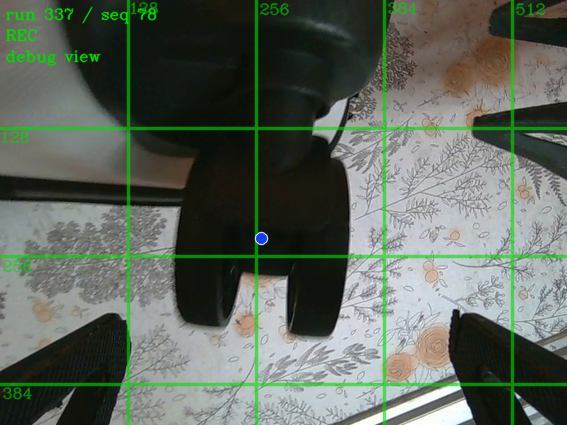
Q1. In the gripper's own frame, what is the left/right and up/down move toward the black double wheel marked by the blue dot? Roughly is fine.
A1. left: 0.01 m, up: 0.02 m

